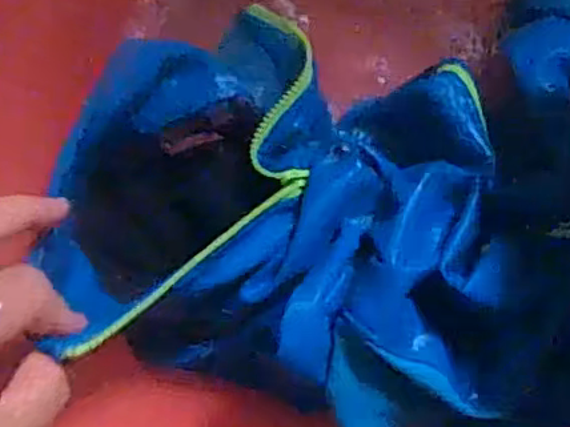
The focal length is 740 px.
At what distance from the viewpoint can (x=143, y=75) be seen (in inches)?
16.57

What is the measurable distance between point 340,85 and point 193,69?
0.097 m

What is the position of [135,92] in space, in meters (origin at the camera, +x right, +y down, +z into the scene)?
(-0.082, -0.067, 0.420)

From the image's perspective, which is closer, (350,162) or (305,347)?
(305,347)

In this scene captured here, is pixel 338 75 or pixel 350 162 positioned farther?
pixel 338 75

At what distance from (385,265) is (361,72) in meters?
0.160

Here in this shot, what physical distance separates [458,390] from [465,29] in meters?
0.224

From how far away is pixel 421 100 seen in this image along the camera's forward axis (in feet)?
1.314

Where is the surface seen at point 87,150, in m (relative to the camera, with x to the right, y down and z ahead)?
(-0.104, -0.034, 0.406)

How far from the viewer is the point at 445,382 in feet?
1.202

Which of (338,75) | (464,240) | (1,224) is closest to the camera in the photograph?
(1,224)

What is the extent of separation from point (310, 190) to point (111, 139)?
11.2 cm

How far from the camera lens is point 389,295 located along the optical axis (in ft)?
1.195

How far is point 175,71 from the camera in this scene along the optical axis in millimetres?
432

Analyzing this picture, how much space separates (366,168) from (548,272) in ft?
0.364

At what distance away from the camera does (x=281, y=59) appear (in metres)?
0.457

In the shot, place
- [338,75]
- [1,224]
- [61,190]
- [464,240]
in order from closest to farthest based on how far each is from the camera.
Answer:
[1,224] < [464,240] < [61,190] < [338,75]

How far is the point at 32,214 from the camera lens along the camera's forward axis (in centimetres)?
30.7

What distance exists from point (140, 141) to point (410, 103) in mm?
153

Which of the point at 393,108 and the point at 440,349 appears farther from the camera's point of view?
the point at 393,108

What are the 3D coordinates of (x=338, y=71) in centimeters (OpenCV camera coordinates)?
(3.5, -9.2, 47.7)

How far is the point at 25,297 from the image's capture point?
28.5cm

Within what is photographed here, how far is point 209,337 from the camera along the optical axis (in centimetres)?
41.1
